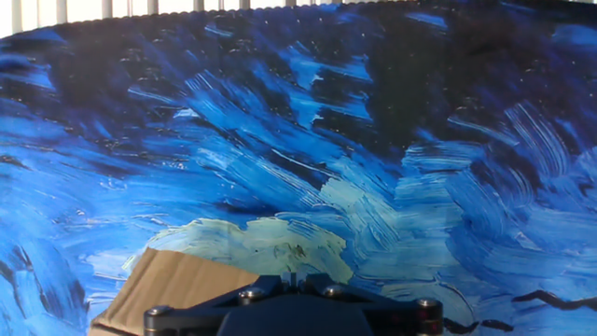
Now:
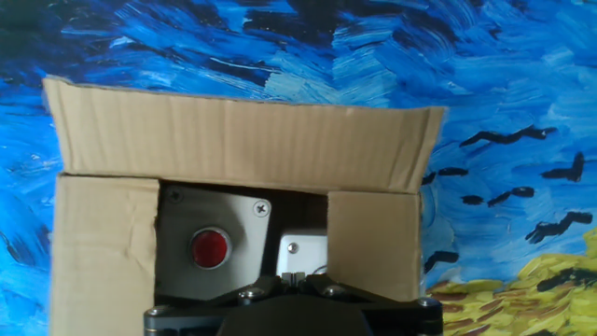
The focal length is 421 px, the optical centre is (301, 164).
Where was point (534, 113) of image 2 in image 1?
out of view
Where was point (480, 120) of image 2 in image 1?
[542, 279]
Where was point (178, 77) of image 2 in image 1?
[235, 161]
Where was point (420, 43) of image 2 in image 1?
[498, 181]
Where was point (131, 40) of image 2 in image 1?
[195, 114]
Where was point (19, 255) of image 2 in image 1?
[49, 305]
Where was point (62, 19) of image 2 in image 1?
[131, 77]
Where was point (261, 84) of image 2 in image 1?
[317, 187]
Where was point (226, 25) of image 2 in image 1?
[295, 118]
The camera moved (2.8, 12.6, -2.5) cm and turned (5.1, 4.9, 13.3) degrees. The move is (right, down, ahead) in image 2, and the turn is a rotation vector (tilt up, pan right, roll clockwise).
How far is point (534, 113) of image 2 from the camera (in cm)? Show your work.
In image 1: out of view, so can't triangulate
Depth: about 40.5 cm
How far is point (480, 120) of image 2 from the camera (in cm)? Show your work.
In image 1: (542, 279)
Lens distortion: small
Without the rotation = (542, 279) rotated by (-5.1, -4.9, -13.3) degrees = (525, 260)
Parallax in y = 260 - 120 = 140 px
Pixels from centre = 260 - 164 = 96 px
Depth = (focal length * move down - pixels from centre * move ahead) / parallax = (421 * 12.6 - 96 * (-2.5)) / 140 = (5304.6 - (-240)) / 140 = 5544.6 / 140 = 39.6 cm
